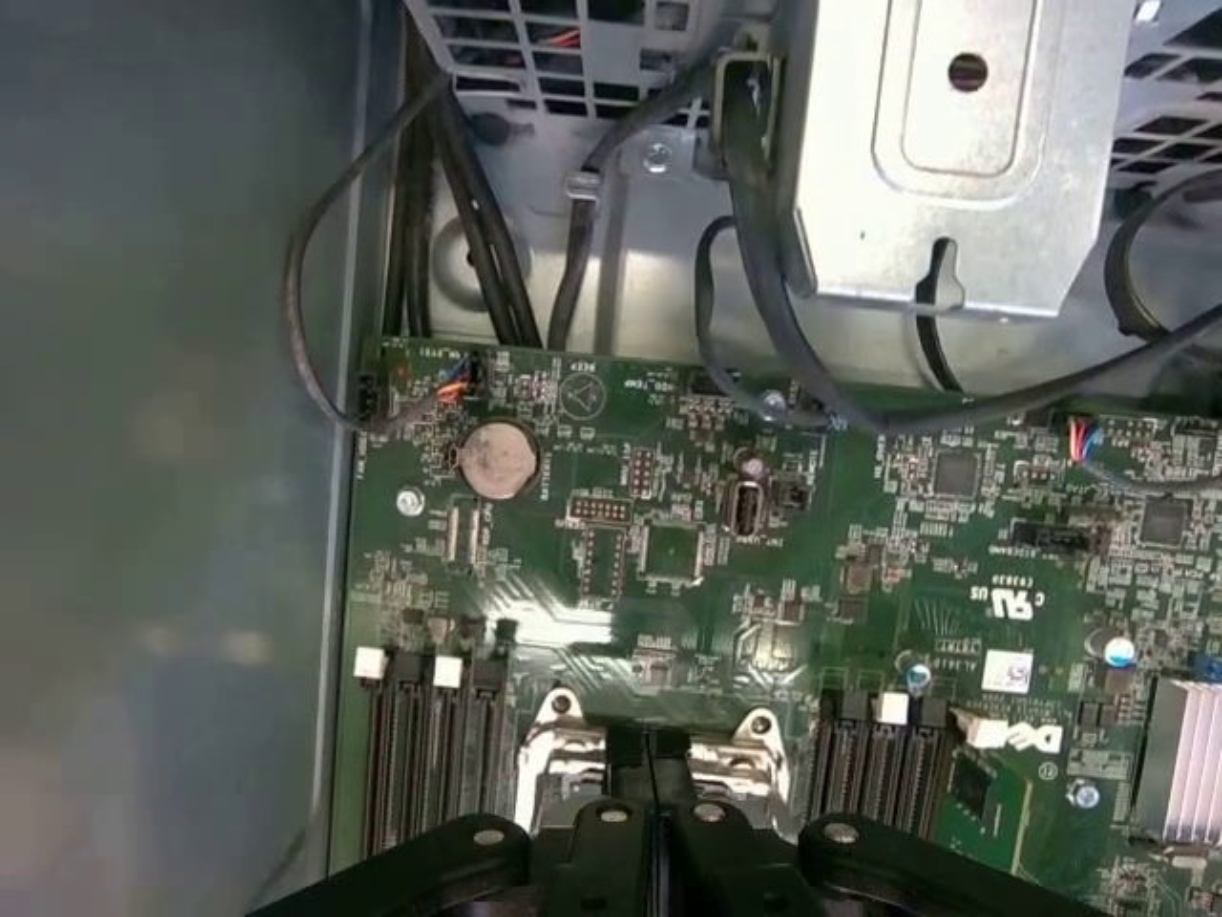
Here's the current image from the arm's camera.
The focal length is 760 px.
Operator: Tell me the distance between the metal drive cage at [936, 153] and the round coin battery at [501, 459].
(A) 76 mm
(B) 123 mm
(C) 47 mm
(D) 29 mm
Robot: B
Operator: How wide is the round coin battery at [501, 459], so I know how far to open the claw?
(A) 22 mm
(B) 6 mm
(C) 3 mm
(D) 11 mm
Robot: A
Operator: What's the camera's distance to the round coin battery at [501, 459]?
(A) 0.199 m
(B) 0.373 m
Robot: A
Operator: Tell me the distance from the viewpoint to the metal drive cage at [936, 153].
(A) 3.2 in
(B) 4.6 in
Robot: B
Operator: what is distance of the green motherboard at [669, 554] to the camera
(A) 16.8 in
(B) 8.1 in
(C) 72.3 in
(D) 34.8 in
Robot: B
